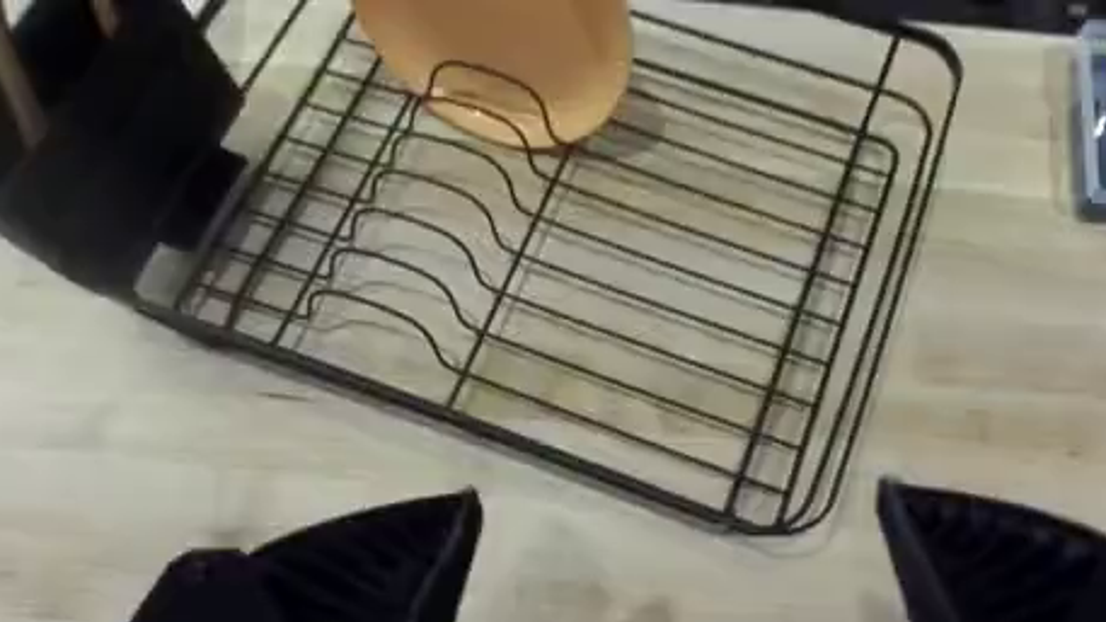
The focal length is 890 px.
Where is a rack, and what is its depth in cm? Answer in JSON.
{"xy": [611, 298], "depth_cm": 53.6}
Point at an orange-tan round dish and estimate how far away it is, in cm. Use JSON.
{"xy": [514, 61], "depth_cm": 53.2}
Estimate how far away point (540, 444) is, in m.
0.490
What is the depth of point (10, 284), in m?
0.530
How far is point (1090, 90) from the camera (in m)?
0.556
